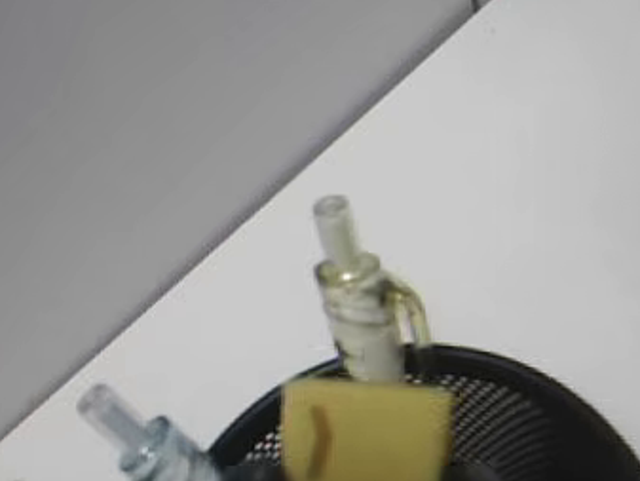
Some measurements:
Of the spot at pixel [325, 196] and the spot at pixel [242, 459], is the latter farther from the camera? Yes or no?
no
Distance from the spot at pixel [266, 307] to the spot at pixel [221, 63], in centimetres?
approx. 7.8cm
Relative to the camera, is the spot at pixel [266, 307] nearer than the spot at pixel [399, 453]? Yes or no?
no
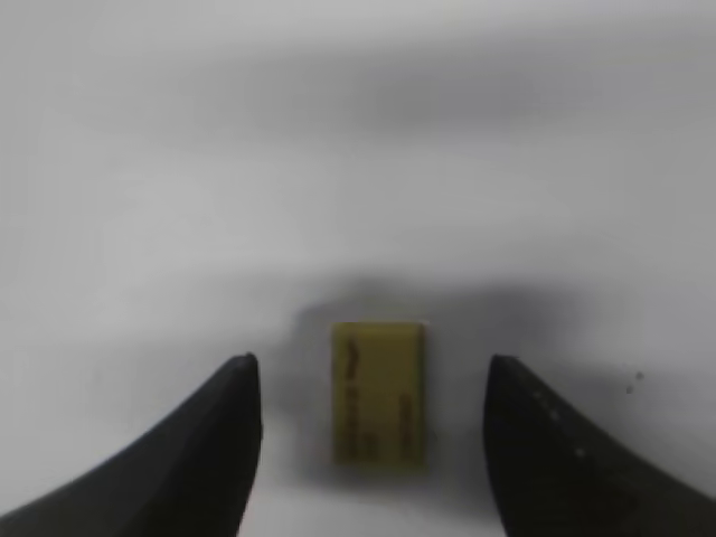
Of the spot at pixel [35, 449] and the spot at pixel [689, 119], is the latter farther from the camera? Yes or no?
no
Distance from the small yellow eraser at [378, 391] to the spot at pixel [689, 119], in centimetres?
approx. 9.7cm
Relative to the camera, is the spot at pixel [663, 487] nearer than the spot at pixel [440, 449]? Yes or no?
yes
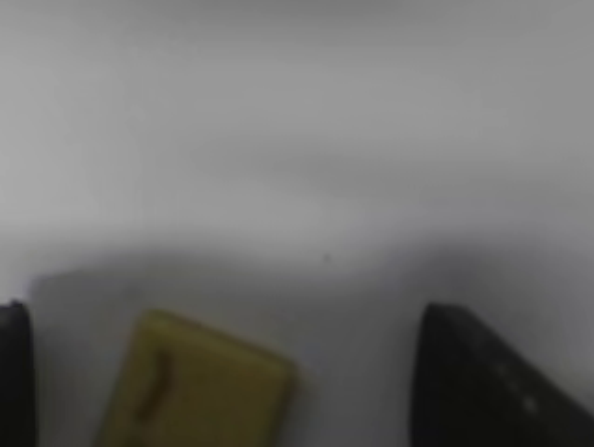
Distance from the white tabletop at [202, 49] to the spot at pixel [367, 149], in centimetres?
approx. 2.7cm
